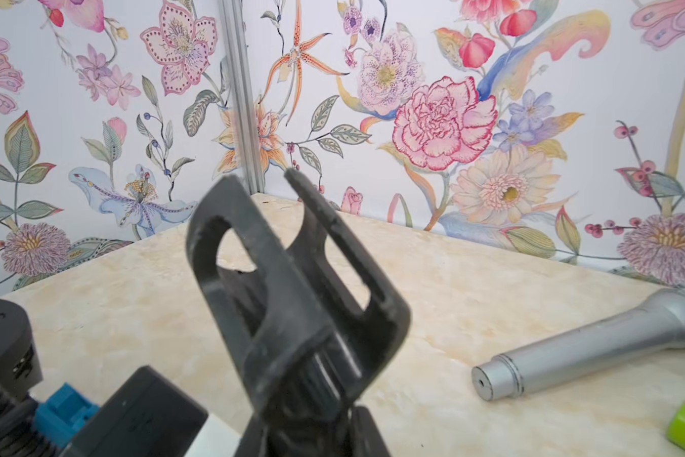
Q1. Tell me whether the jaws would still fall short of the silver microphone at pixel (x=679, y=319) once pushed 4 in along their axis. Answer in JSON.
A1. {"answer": true}

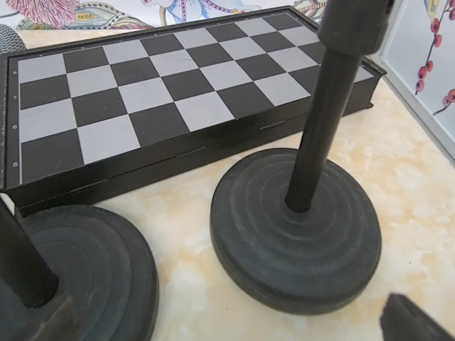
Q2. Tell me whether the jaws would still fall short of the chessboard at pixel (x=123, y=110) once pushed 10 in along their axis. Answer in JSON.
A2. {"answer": false}

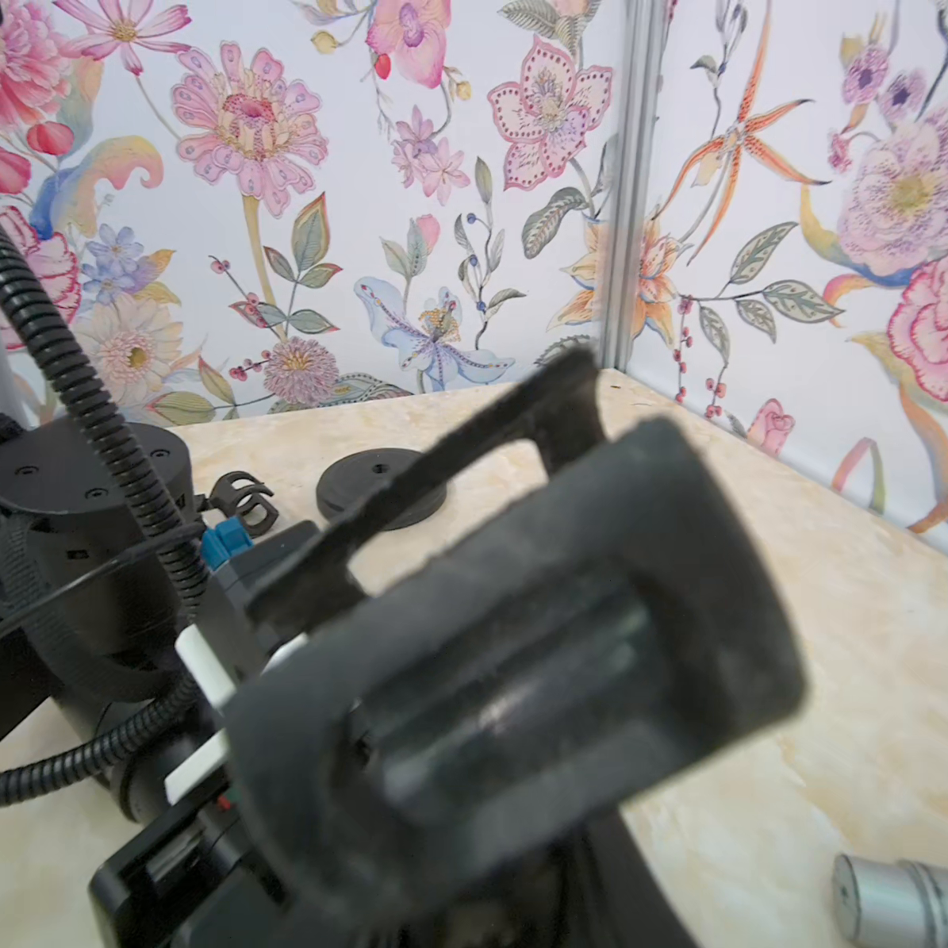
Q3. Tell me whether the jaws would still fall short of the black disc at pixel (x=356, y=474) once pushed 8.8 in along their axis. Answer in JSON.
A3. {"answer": true}

